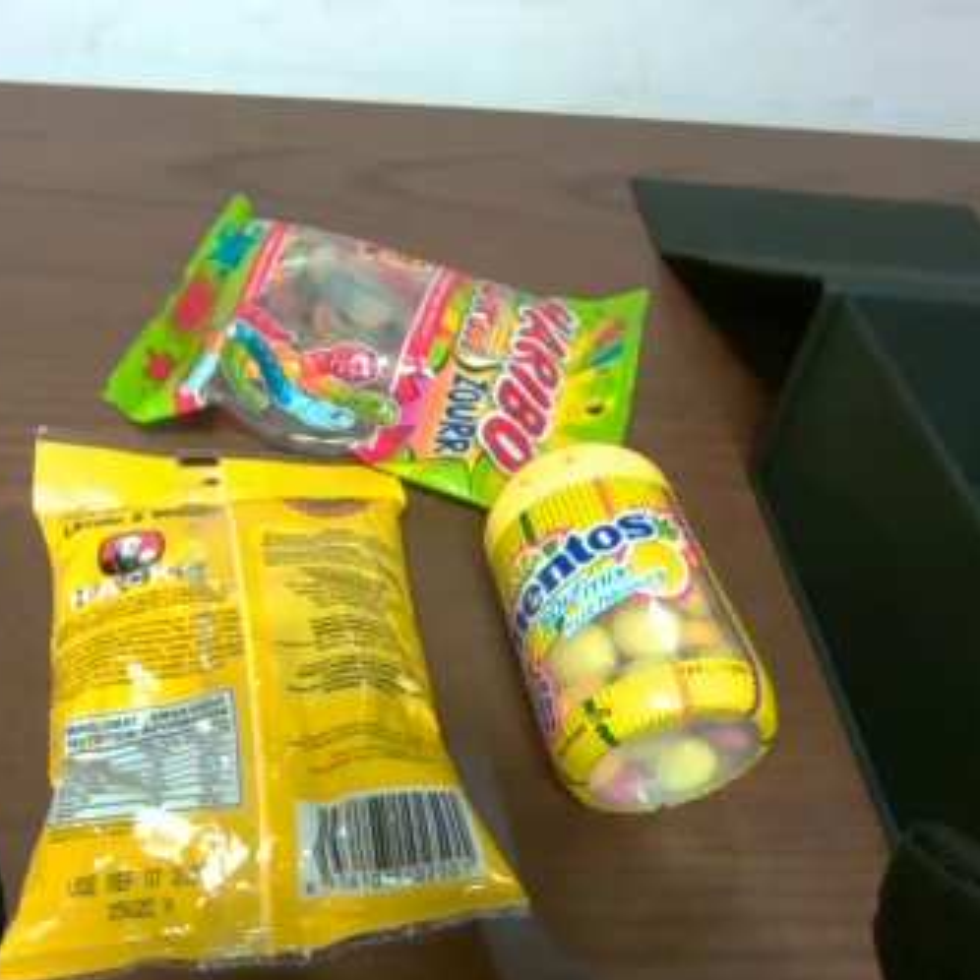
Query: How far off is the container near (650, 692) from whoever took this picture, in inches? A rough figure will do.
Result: About 9 in.
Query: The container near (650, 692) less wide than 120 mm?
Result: Yep.
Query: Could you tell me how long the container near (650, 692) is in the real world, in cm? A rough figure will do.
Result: Estimated 10 cm.
